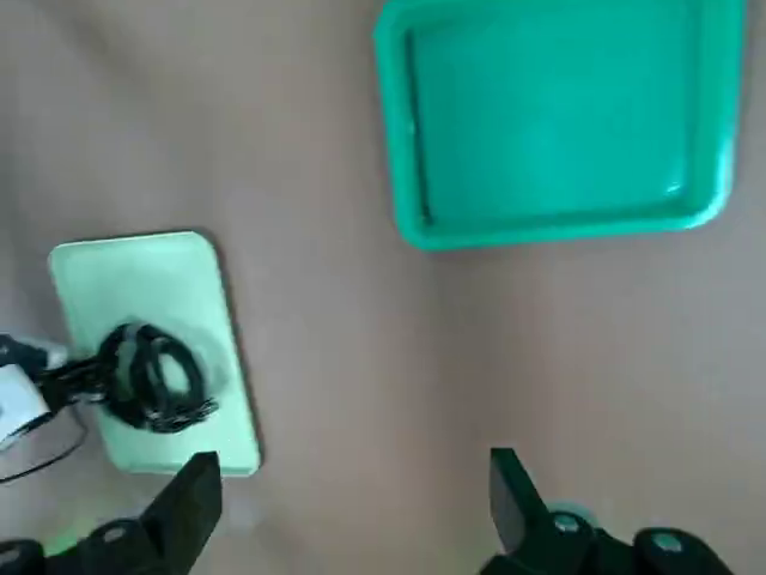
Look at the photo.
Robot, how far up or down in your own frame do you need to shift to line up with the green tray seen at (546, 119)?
7.6 inches up
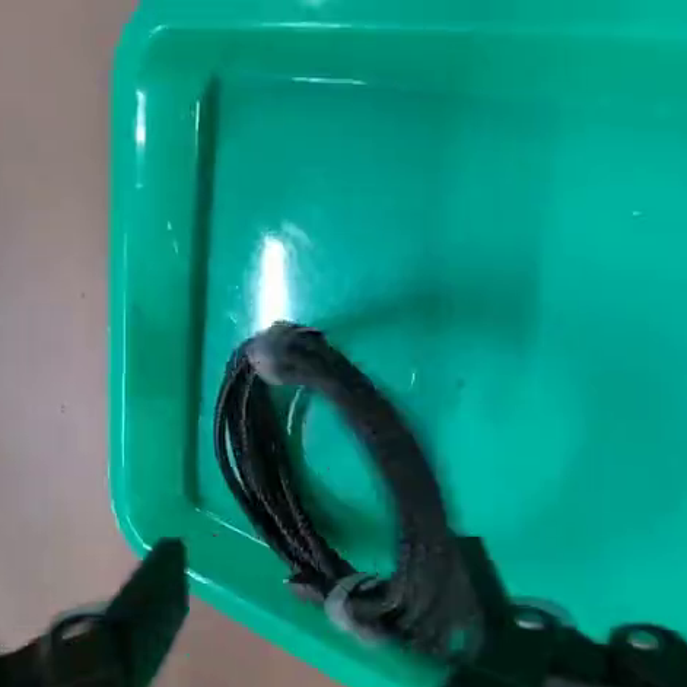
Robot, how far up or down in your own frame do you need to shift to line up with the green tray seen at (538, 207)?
3.9 inches up
